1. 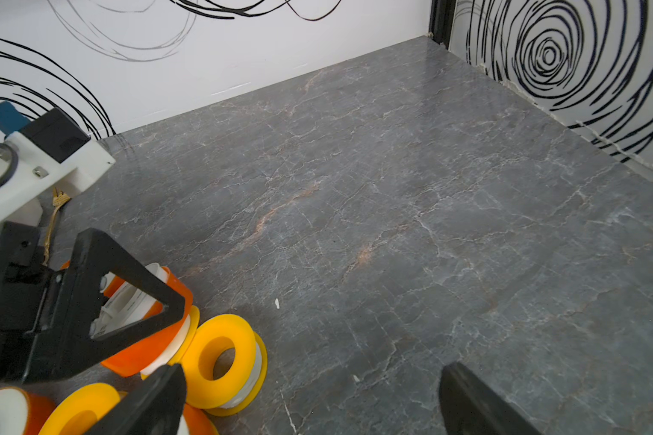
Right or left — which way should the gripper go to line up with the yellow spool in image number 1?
left

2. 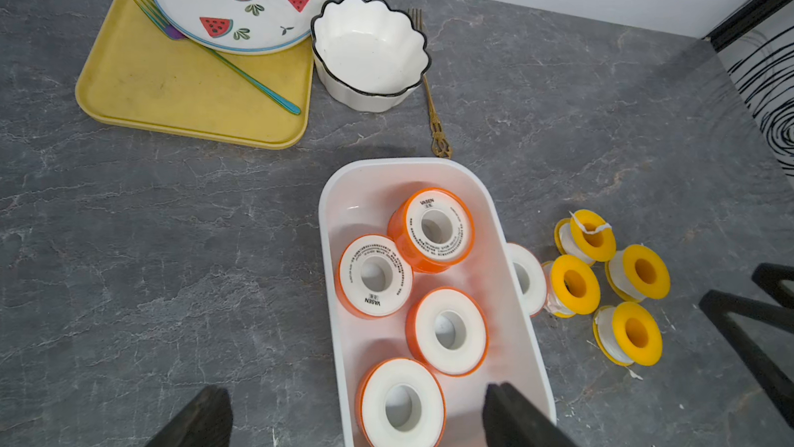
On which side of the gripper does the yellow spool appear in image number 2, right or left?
right

